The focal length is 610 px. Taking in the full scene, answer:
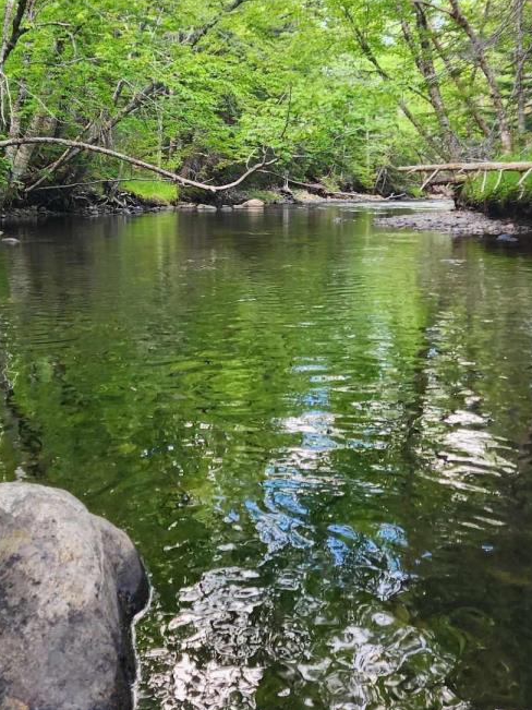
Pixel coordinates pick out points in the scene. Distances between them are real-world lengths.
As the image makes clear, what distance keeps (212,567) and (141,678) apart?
0.75m

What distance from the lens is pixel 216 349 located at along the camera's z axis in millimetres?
6932

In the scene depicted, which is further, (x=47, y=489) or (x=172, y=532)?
(x=172, y=532)

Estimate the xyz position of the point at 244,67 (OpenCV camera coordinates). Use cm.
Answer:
(-75, -1028, 2064)

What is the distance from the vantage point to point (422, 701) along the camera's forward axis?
2567mm

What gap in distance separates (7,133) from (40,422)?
682 inches

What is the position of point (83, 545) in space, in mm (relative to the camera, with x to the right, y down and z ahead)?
(-778, 784, 2646)

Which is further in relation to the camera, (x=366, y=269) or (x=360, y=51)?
(x=360, y=51)

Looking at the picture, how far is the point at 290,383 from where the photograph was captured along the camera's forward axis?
5.91 meters

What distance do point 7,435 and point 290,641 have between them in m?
2.78

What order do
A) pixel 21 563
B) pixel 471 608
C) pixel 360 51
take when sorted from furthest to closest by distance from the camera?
pixel 360 51
pixel 471 608
pixel 21 563

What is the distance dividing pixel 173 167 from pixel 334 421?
106ft

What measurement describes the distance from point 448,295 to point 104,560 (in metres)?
8.21

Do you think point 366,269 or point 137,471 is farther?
point 366,269

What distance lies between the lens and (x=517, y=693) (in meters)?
2.63

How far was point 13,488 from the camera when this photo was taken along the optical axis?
2.77 meters

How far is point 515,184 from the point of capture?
20.3 meters

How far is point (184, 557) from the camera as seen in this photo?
3332 millimetres

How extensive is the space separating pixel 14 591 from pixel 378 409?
348 cm

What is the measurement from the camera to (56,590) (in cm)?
249

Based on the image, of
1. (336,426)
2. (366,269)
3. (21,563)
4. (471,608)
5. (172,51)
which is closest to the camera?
(21,563)

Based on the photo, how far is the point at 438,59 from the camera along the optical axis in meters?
23.6

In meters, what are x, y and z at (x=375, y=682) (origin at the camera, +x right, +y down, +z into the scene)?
(0.39, 1.21, 2.63)
